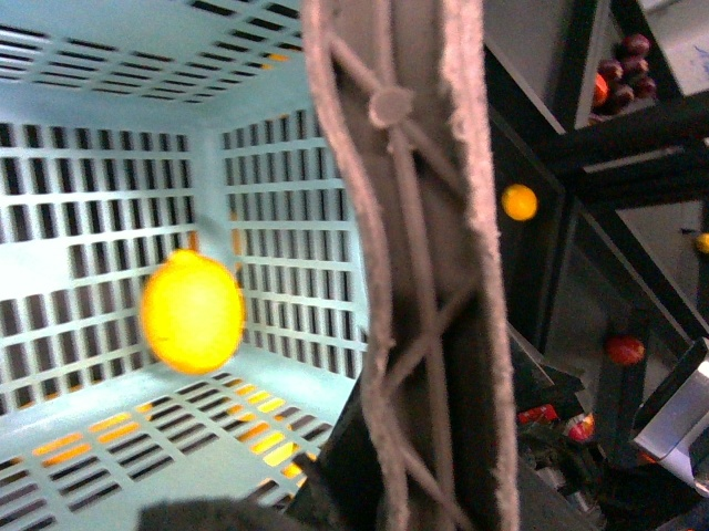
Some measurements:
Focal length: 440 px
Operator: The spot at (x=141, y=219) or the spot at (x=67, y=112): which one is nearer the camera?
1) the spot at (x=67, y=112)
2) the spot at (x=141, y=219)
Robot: 1)
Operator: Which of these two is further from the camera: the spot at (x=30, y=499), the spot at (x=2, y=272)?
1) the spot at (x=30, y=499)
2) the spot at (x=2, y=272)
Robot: 2)
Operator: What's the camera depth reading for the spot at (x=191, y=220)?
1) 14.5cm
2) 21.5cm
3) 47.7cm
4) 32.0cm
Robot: 4)
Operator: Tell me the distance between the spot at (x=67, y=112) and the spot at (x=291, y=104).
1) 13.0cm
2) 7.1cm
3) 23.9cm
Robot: 1)
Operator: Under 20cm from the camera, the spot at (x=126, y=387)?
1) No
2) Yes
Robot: 1)
